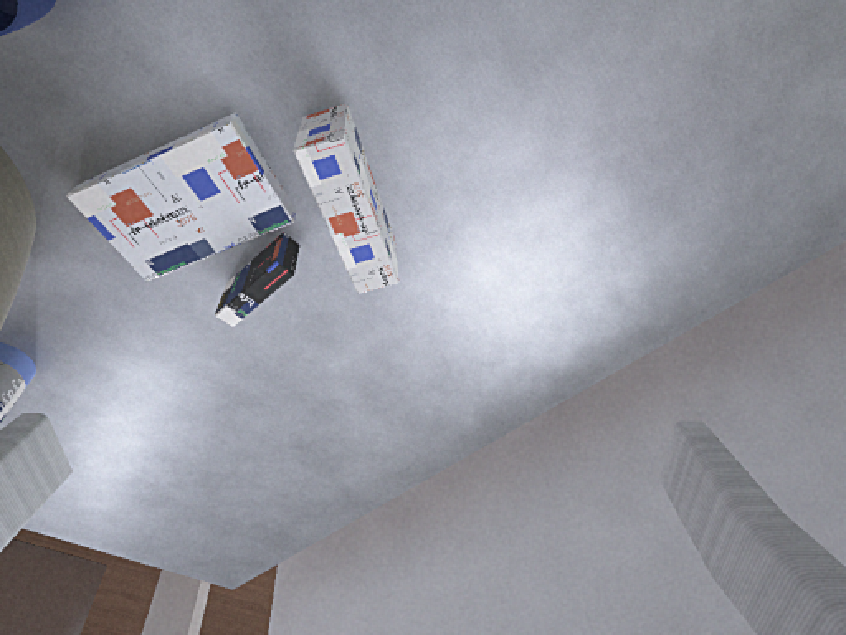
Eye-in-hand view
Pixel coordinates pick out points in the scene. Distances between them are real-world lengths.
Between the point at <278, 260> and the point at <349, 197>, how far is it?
About 66 mm
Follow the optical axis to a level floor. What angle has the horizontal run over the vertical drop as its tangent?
About 40°
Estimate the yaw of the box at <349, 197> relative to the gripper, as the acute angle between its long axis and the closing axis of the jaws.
About 76°
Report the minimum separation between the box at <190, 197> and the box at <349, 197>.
About 26 mm
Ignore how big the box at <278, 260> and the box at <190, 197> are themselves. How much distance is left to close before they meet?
About 9 mm
